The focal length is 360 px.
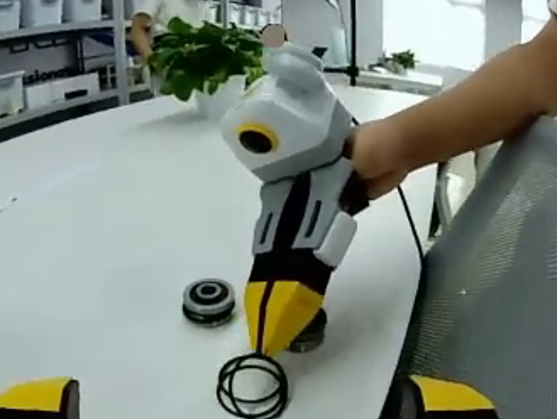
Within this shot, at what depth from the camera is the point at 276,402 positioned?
205 millimetres

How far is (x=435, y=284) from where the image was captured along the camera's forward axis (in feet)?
1.08

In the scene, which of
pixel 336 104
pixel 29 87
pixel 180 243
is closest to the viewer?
pixel 336 104

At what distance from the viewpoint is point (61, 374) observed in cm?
20.8

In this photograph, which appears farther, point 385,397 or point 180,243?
point 180,243

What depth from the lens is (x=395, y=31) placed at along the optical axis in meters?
4.86

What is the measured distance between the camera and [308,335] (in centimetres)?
24.4

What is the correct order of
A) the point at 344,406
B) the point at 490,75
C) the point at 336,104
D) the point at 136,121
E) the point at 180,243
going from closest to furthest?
the point at 344,406 → the point at 336,104 → the point at 490,75 → the point at 180,243 → the point at 136,121

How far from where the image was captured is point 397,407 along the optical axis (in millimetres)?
214

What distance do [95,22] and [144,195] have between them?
2253 millimetres

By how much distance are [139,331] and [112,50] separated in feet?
10.04

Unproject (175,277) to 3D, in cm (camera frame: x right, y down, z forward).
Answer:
(-9.8, 6.4, 32.7)

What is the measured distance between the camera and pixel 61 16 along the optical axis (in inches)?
73.13

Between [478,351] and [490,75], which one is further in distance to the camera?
[490,75]

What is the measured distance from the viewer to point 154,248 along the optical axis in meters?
0.37

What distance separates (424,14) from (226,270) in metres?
5.68

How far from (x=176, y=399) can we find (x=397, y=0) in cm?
589.4

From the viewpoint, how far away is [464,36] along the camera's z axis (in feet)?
14.46

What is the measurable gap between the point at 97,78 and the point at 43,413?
9.414ft

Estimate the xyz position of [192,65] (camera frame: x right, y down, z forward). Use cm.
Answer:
(-22.8, -38.9, 89.3)

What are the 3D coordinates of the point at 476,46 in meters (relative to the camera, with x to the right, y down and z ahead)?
(2.985, -2.430, 4.376)

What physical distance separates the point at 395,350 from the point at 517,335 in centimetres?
9.6

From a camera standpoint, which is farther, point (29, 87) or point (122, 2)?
point (122, 2)
